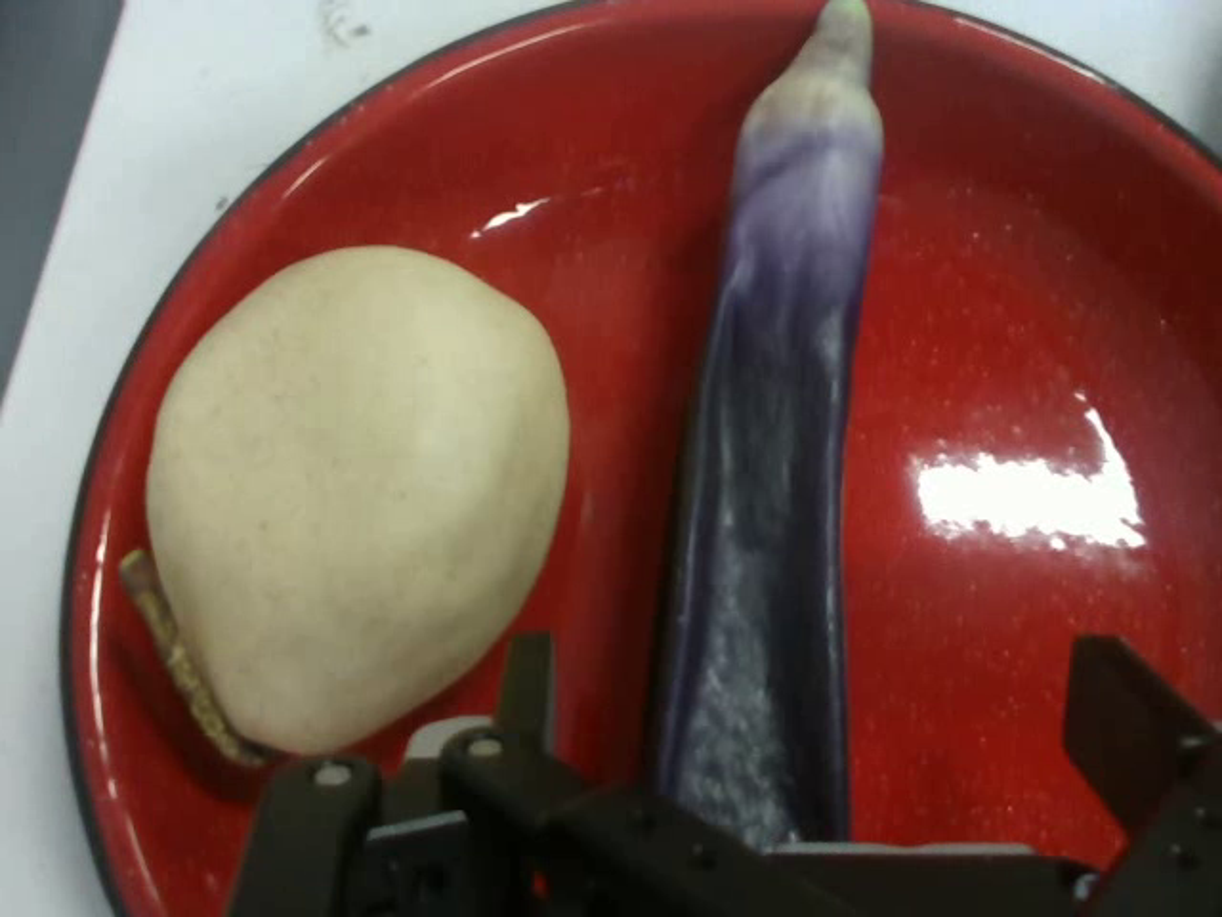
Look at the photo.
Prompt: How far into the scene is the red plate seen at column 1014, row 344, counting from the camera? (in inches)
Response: 10

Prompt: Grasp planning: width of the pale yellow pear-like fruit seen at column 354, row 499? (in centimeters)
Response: 8

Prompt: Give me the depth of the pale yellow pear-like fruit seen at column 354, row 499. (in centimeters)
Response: 19

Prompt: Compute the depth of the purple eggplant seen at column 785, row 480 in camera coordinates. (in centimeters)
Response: 21

